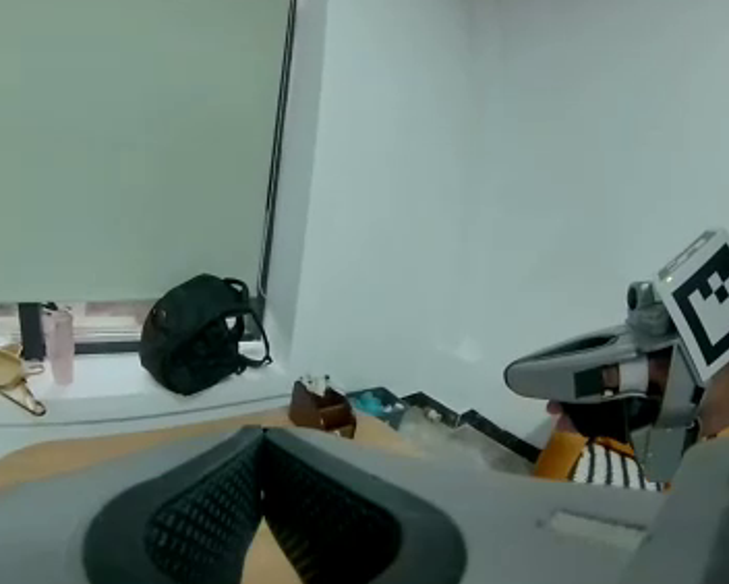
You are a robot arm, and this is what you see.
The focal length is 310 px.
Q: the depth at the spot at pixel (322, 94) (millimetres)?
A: Around 969 mm.
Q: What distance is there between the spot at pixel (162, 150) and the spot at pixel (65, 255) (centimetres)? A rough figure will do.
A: About 49 cm apart.
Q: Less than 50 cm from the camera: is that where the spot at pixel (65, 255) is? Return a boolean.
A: False
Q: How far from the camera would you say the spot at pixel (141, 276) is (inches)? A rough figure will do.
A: Estimated at 35 in.
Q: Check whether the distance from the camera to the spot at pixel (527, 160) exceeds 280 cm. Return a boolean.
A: False
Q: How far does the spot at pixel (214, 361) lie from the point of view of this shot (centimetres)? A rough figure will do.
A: Estimated at 90 cm.
